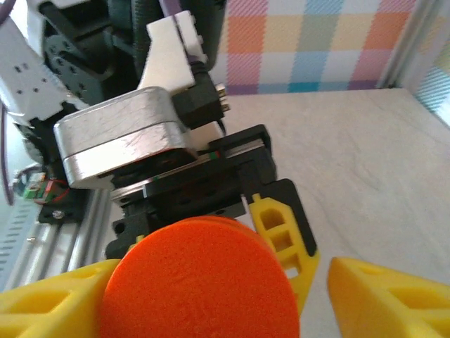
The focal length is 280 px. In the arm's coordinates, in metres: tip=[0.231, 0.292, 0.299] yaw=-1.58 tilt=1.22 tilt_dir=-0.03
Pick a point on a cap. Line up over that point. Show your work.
Cap: pixel (201, 282)
Going straight down, the gripper lands at: (226, 274)
Error right in the picture ≈ -0.007 m
Error up in the picture ≈ -0.012 m
Picture right, in the arm's axes = (cos(yaw), sin(yaw)) = (cos(-1.58), sin(-1.58)) = (-0.009, -1.000)
Picture up, in the arm's axes = (-sin(yaw), cos(yaw)) = (1.000, -0.009)
Move = error right * picture right + error up * picture up = -0.007 * (-0.009, -1.000) + (-0.012) * (1.000, -0.009) = (-0.012, 0.007) m
Target = tip + move = (0.231, 0.292) + (-0.012, 0.007) = (0.219, 0.299) m
Distance to move = sqrt((-0.012)^2 + 0.007^2) = 0.014 m
Lined up before moving (within 0.02 m)? 0.014 < 0.02, so yes
